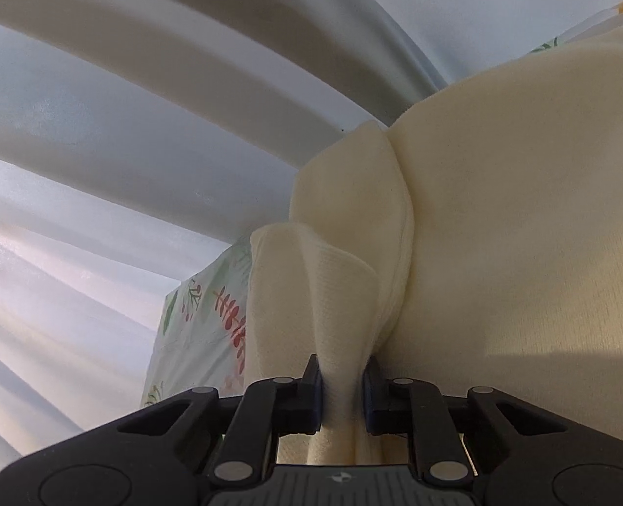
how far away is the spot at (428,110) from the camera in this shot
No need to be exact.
20 centimeters.
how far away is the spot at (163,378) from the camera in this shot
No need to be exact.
52 centimeters.
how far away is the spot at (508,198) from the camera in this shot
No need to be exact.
15 centimeters.
